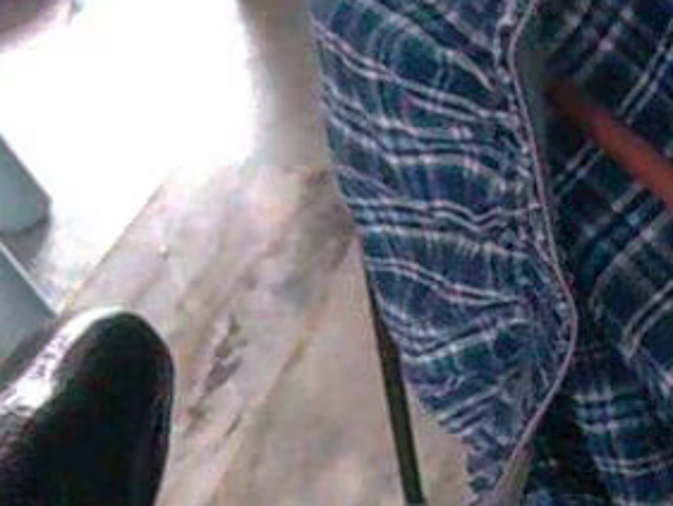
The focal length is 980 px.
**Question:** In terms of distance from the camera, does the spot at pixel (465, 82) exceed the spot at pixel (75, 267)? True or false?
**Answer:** false

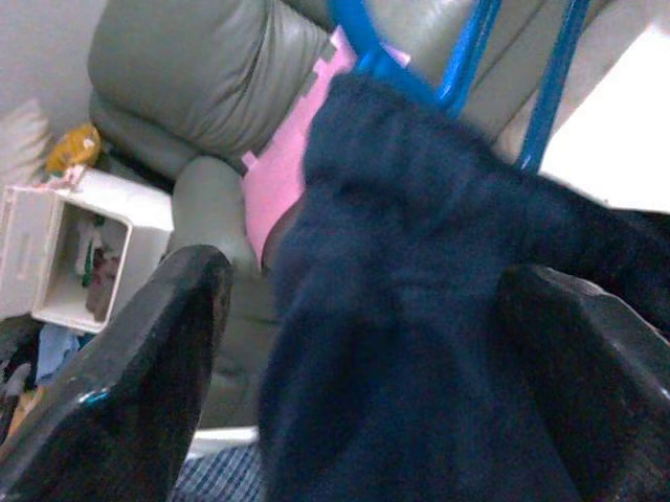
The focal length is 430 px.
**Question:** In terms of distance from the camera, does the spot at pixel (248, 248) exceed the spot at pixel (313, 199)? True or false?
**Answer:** true

